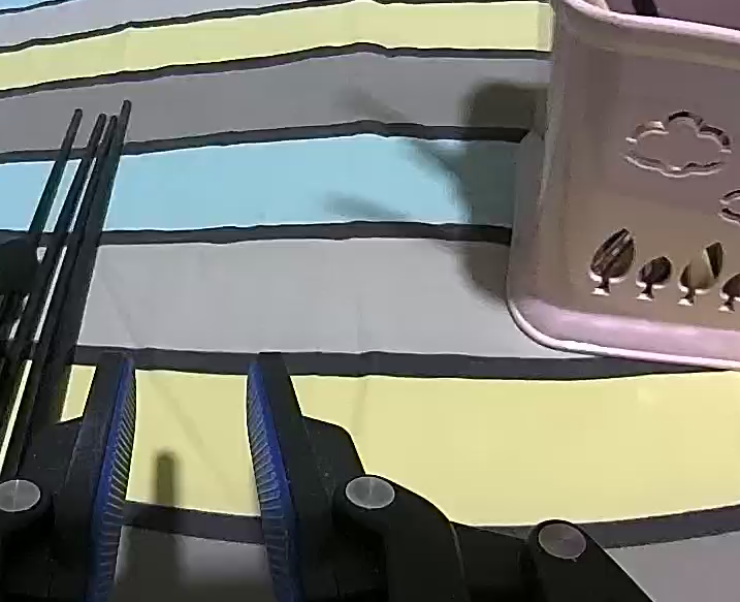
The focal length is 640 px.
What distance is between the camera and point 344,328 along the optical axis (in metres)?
0.20

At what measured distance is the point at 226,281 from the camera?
21.3cm

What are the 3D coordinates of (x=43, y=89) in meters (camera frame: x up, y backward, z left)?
(0.112, -0.290, 0.170)

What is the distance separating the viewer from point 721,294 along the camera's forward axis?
0.16m

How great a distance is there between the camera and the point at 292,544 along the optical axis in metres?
0.08

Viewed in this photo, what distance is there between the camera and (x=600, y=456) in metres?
0.17

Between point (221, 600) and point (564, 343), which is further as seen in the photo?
point (564, 343)

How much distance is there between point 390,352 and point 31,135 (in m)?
0.21

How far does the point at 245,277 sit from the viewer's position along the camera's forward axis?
214 millimetres

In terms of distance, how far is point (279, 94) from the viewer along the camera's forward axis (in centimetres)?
26.7

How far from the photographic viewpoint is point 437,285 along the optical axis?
207mm

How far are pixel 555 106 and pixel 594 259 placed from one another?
0.05m

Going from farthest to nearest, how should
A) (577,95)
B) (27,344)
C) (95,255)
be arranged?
(95,255) > (27,344) > (577,95)

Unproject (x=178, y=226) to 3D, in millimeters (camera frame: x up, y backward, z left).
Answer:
(28, -229, 72)

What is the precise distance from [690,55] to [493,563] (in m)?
0.10

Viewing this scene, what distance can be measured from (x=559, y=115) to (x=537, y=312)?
0.07 meters

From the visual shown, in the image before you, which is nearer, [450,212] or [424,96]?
[450,212]

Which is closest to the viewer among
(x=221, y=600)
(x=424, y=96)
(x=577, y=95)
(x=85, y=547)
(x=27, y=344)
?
(x=85, y=547)

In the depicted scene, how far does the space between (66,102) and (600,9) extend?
10.47 inches

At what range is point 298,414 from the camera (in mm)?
104

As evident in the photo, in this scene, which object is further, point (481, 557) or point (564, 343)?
point (564, 343)

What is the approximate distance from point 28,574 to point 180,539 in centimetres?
10.5

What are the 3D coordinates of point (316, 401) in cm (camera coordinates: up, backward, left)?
(-3.0, -18.7, 1.5)
